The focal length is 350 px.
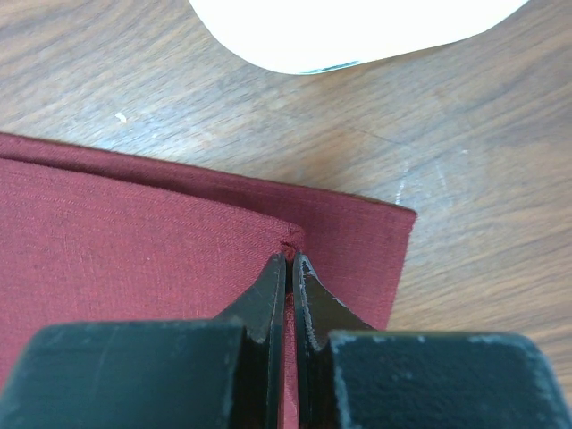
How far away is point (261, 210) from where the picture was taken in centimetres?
19.9

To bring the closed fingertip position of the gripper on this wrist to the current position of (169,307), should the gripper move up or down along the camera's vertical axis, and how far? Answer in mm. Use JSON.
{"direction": "down", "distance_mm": 39}

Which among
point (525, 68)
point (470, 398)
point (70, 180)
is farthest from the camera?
point (70, 180)

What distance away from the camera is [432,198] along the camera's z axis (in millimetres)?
190

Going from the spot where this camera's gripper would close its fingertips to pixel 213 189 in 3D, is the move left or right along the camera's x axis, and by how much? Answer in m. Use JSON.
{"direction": "left", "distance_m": 0.044}

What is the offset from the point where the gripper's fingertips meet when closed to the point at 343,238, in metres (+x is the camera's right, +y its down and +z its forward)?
(0.030, -0.008, 0.051)

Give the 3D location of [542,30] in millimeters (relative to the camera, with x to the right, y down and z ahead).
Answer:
(113, -86, 158)

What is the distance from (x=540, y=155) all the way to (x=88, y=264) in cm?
26.8

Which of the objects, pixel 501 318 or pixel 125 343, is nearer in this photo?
pixel 125 343

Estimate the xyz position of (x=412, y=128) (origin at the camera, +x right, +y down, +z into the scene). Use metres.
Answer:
(0.061, -0.047, 0.178)

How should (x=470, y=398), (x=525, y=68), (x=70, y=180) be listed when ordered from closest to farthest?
1. (x=470, y=398)
2. (x=525, y=68)
3. (x=70, y=180)

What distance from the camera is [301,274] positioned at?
4.60 inches

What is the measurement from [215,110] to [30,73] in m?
0.103

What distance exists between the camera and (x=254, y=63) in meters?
0.142

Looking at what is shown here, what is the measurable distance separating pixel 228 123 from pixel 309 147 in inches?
1.77

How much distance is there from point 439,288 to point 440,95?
109mm

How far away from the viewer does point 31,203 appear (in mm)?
211

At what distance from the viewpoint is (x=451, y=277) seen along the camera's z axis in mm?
205

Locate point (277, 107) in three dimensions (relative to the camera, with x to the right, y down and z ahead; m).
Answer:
(-0.008, -0.058, 0.181)

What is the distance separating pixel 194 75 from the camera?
17.9cm

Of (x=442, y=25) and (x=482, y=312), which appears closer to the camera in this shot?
(x=442, y=25)

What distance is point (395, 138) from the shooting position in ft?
0.592

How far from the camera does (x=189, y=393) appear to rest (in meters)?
0.030

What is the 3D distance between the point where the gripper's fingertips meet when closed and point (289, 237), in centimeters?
3.9

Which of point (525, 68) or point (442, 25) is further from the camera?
point (525, 68)

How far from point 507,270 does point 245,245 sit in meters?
0.151

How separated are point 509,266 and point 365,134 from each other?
0.371 feet
